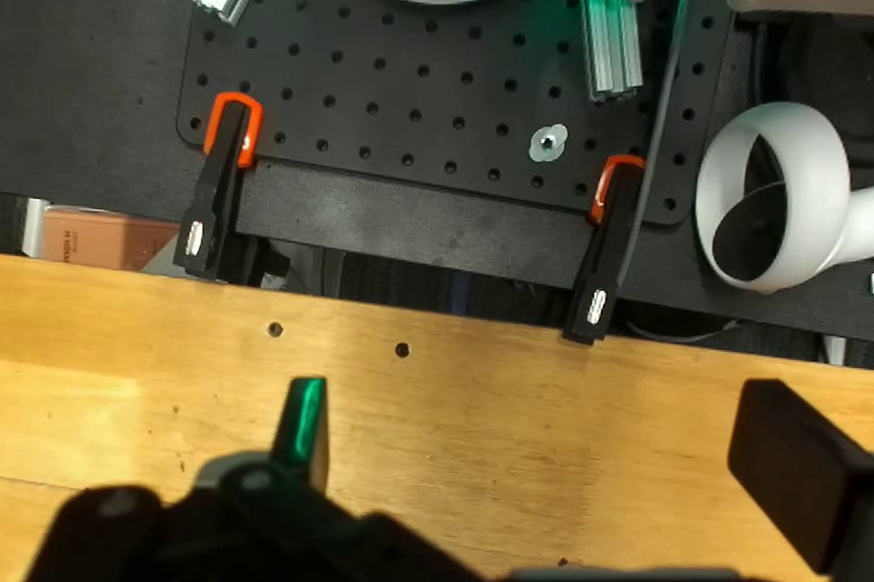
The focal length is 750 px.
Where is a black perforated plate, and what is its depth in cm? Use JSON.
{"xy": [408, 90], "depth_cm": 44.8}
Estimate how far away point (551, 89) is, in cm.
44.1
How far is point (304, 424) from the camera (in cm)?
13.3
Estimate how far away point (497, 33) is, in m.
0.44
